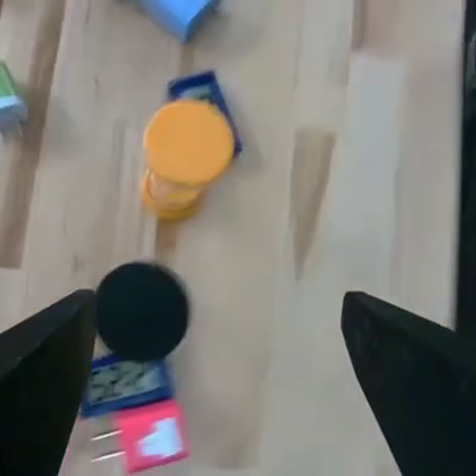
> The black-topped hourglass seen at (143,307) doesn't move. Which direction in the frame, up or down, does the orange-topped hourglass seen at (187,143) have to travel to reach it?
down
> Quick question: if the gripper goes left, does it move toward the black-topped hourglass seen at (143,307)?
yes
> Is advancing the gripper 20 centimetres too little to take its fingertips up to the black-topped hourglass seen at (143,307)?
no
